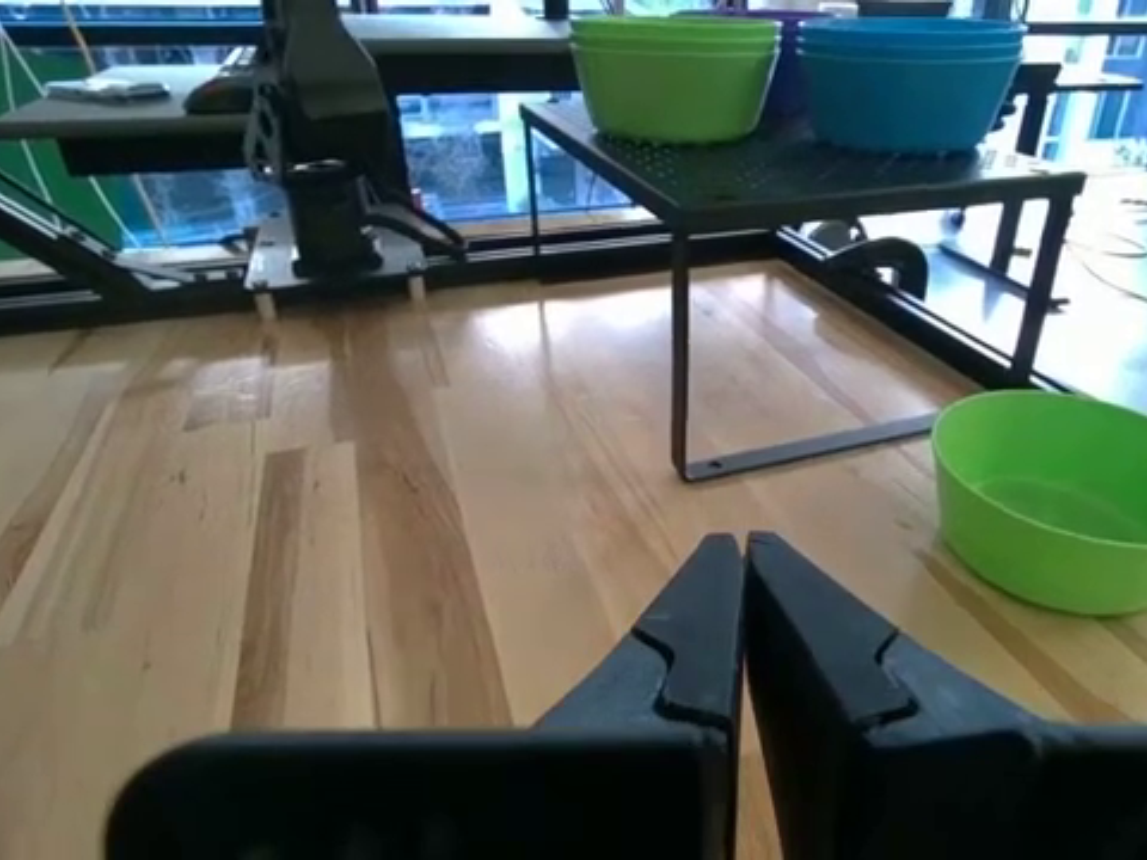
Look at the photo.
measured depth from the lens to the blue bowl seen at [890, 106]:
15.5 inches
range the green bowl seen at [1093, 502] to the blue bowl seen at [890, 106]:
8.7 inches
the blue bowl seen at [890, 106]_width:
1.8 inches
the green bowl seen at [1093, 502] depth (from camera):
14.4 inches
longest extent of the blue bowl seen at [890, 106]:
3.9 inches
